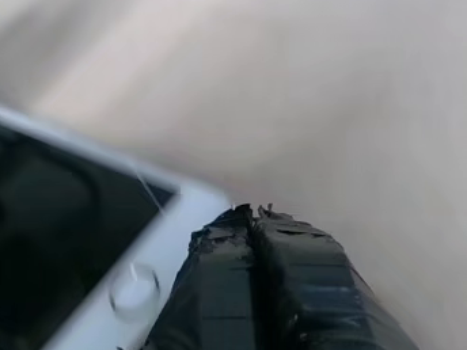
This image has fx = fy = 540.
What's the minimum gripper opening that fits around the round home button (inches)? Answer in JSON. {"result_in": 0.4}
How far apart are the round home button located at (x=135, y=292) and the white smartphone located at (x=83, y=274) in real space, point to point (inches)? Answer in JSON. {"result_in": 0.5}
